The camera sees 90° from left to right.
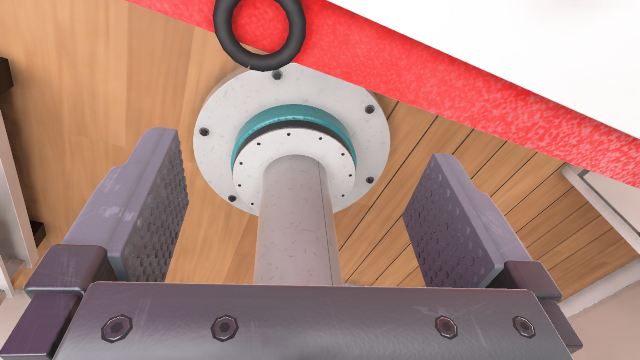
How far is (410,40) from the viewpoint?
23.5 centimetres

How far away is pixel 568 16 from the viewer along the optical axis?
0.715 ft

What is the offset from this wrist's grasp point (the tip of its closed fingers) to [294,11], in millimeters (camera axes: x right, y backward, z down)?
(-11, -74, -107)

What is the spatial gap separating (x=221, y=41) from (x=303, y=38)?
0.055m

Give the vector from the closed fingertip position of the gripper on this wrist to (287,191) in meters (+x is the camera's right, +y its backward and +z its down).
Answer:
(-0.063, -0.551, 0.025)

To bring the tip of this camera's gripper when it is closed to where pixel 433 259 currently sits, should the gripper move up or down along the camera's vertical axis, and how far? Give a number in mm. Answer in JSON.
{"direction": "down", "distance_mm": 30}

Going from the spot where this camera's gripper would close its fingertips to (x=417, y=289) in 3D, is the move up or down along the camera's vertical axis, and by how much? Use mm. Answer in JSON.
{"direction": "down", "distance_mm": 25}

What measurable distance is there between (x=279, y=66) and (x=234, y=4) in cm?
4.7

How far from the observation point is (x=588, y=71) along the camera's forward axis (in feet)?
0.810

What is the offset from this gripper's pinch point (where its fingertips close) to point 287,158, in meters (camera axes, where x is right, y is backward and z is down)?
(-0.072, -0.634, -0.050)

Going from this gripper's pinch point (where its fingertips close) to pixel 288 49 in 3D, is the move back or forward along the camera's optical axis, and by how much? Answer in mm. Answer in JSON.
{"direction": "forward", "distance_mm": 91}

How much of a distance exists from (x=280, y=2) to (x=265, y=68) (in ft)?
0.144

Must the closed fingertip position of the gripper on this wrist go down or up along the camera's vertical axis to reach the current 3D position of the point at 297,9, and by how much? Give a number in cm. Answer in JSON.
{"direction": "up", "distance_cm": 10.8}

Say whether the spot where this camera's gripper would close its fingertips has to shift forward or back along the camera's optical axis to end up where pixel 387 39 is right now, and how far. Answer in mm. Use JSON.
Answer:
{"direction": "forward", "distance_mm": 102}

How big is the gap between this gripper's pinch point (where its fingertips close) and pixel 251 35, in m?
0.143

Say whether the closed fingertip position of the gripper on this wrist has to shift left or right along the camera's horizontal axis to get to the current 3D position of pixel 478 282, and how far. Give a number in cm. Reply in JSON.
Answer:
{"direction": "right", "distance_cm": 5.2}

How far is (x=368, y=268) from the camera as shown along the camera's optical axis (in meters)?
1.402

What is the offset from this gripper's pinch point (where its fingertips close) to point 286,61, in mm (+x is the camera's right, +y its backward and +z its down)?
(-18, -96, -83)

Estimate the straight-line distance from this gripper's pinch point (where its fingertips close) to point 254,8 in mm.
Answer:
145

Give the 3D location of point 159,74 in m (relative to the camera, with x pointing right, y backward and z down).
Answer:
(-0.379, -0.761, -0.249)
